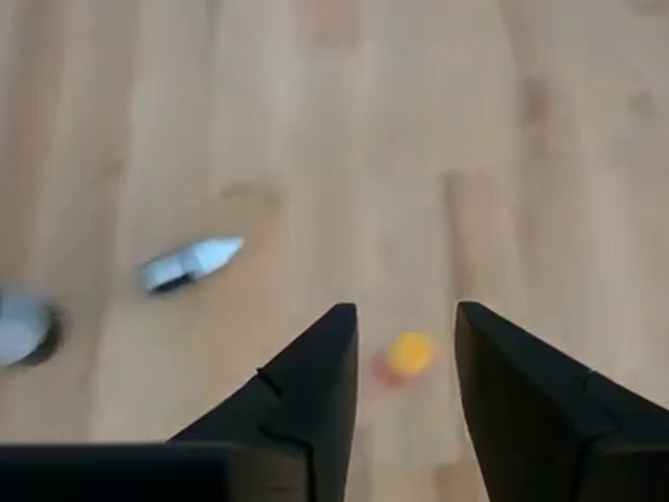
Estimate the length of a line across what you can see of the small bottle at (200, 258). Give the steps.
Actual size ~ 5.3 cm
Edges: (141, 283), (242, 241)
Size in pixels = sqrt((242 - 141)**2 + (283 - 241)**2) = 109 px
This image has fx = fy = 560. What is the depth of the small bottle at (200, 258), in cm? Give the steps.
Depth = focal length * actual size / size in pixels = 560 * 5.3 / 109 = 27.2 cm
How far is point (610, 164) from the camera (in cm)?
32.7
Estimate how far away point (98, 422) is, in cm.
27.0
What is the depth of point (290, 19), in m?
0.351
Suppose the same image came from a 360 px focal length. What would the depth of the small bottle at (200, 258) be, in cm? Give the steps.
Depth = focal length * actual size / size in pixels = 360 * 5.3 / 109 = 17.5 cm
